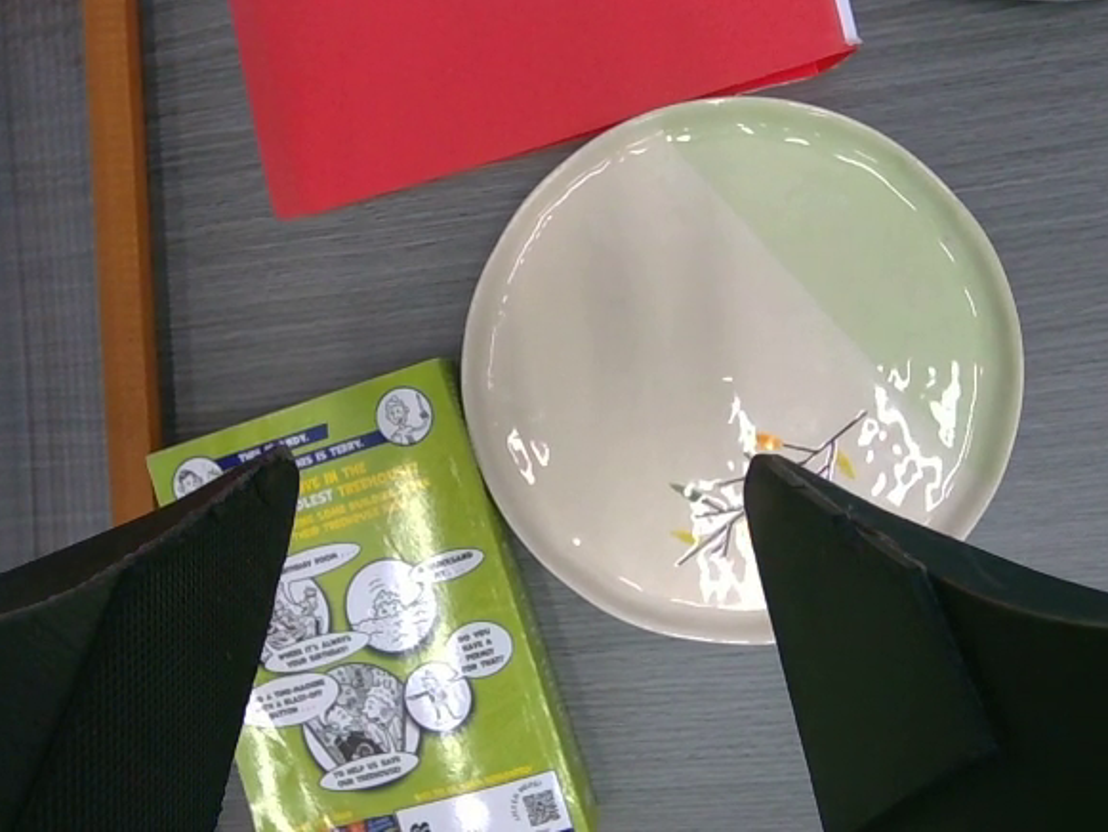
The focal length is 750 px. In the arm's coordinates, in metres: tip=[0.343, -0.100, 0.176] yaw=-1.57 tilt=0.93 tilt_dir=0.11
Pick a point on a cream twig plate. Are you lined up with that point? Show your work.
Cream twig plate: pixel (735, 338)
Going straight down, the gripper lands at: (586, 441)
Gap right in the image ≈ 0.059 m
Gap up in the image ≈ 0.041 m
Image right, in the arm's axes = (cos(yaw), sin(yaw)) = (cos(-1.57), sin(-1.57)) = (0.001, -1.000)
Image up, in the arm's axes = (-sin(yaw), cos(yaw)) = (1.000, 0.001)
Move = gap right × image right + gap up × image up = 0.059 × (0.001, -1.000) + 0.041 × (1.000, 0.001) = (0.041, -0.059) m
Goal = tip + move = (0.343, -0.100) + (0.041, -0.059) = (0.384, -0.159) m
Distance to move = √(0.041² + (-0.059)²) = 0.072 m
Lined up (within 0.02 m)? 0.072 ≥ 0.02, so no
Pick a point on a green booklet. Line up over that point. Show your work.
Green booklet: pixel (393, 642)
Going straight down, the gripper lands at: (586, 441)
Gap right in the image ≈ -0.074 m
Gap up in the image ≈ -0.078 m
Image right, in the arm's axes = (cos(yaw), sin(yaw)) = (cos(-1.57), sin(-1.57)) = (0.001, -1.000)
Image up, in the arm's axes = (-sin(yaw), cos(yaw)) = (1.000, 0.001)
Move = gap right × image right + gap up × image up = -0.074 × (0.001, -1.000) + (-0.078) × (1.000, 0.001) = (-0.078, 0.074) m
Goal = tip + move = (0.343, -0.100) + (-0.078, 0.074) = (0.265, -0.026) m
Distance to move = √((-0.078)² + 0.074²) = 0.108 m
Lined up before the move (within 0.02 m)? 0.108 ≥ 0.02, so no
